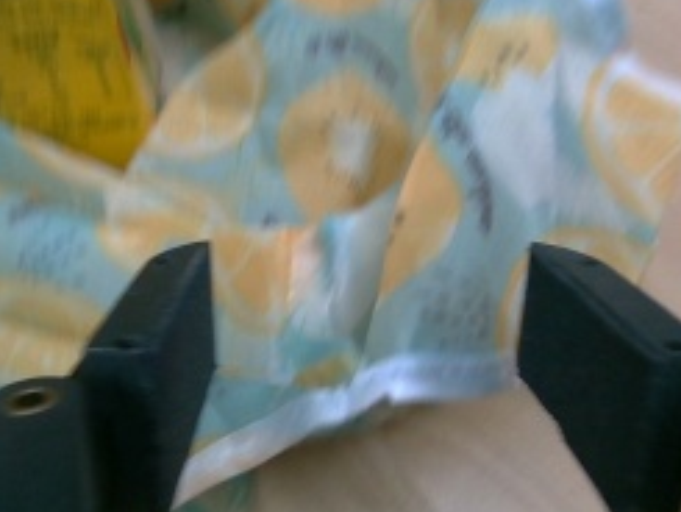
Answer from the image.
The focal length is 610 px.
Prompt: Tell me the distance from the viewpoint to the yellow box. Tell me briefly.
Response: 14.9 cm, roughly.

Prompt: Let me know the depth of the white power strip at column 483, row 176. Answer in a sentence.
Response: I don't see a white power strip.

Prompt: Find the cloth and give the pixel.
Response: column 354, row 134

